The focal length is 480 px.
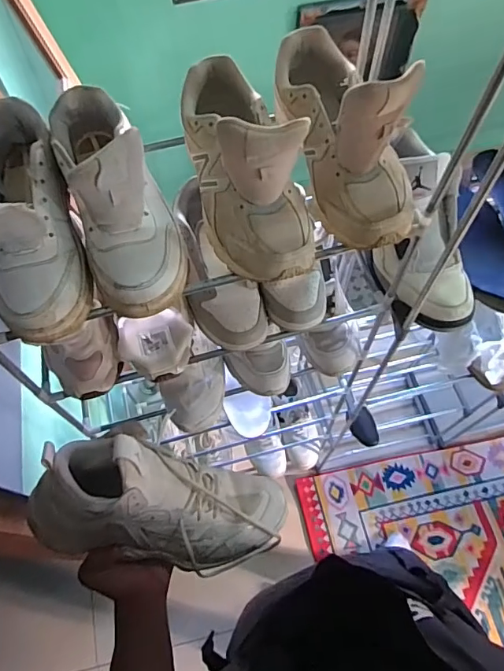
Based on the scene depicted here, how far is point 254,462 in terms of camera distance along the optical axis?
4.692 ft

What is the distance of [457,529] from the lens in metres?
1.56

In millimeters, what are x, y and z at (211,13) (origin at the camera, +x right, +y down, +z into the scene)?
(-126, -1001, 1455)

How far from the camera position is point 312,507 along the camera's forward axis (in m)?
1.61

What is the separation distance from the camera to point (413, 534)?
5.123 feet

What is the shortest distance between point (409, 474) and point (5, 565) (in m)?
1.57

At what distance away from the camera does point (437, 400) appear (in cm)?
169.8

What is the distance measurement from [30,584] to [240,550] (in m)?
1.83

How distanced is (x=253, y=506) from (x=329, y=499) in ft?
3.65

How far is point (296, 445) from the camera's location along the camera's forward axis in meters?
1.44

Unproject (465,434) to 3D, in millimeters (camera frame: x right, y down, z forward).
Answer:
(726, 335, 1673)

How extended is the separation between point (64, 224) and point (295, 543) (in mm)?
1380

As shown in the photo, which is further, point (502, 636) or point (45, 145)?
point (502, 636)

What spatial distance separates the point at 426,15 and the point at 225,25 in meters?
0.69

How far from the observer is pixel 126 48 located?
1.43 m

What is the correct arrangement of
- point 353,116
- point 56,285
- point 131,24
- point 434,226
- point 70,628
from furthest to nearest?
point 70,628, point 131,24, point 434,226, point 56,285, point 353,116

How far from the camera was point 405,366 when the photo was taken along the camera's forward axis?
5.751 ft

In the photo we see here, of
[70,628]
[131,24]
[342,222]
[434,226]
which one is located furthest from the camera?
[70,628]

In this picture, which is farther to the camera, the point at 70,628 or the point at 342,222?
the point at 70,628

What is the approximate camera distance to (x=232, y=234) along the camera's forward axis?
1.514 ft

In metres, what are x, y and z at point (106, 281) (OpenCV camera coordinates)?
(-0.134, -0.050, 0.438)

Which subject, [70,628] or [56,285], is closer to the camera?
[56,285]

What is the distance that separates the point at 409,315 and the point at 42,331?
0.45 meters
